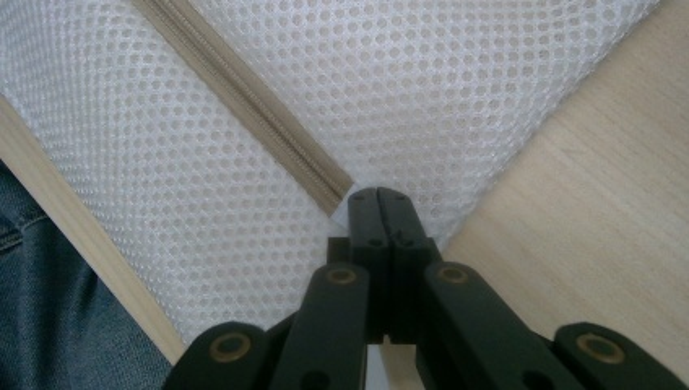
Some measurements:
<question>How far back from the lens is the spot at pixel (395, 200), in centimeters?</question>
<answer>8.9 cm</answer>
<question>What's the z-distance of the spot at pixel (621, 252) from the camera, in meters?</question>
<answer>0.092 m</answer>
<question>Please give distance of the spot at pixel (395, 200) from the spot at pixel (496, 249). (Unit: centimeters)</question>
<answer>3.6 cm</answer>
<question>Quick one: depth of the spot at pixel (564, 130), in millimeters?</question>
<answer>96 mm</answer>
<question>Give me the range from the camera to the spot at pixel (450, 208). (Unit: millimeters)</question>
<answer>100 mm</answer>
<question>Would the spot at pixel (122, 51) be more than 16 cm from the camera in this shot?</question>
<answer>no</answer>
